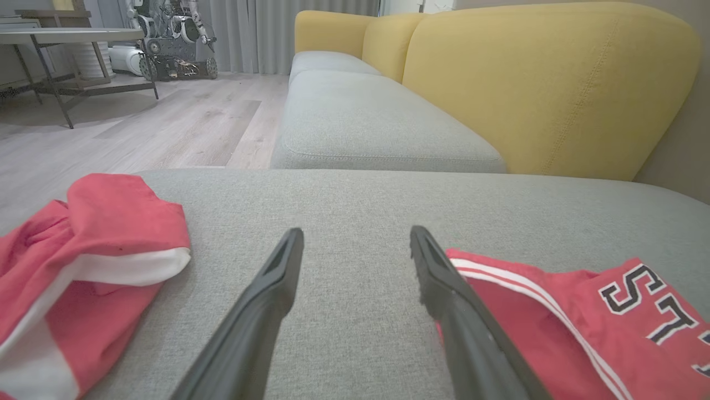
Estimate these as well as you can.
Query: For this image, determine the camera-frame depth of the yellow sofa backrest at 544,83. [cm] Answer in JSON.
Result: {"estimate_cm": 59.5}
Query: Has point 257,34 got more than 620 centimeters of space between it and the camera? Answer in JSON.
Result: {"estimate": false}
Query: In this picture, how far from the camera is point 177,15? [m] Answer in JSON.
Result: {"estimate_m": 2.519}
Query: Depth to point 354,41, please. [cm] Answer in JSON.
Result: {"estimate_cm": 245.3}
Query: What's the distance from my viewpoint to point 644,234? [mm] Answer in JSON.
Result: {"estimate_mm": 320}
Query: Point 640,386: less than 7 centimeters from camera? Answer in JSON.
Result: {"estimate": false}
